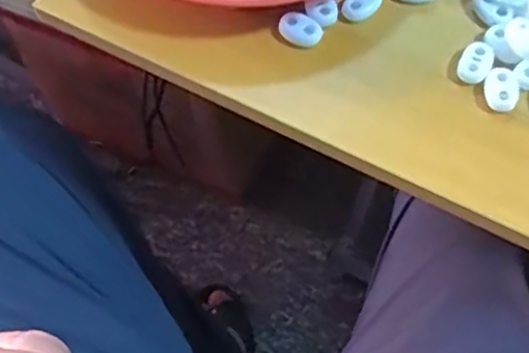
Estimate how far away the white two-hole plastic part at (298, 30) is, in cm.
30.8
